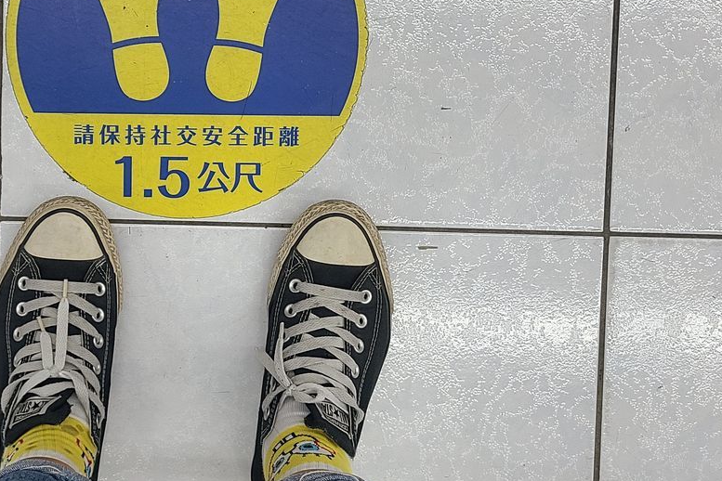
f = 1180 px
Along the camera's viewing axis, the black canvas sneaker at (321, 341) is 37.3 in out.
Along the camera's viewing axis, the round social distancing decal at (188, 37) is 36.7 in out.
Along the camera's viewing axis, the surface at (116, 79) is 36.7 in out.
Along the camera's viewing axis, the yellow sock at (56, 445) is 35.4 in out.
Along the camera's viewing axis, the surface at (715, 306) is 37.7 in out.
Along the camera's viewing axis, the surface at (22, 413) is 36.4 in out.
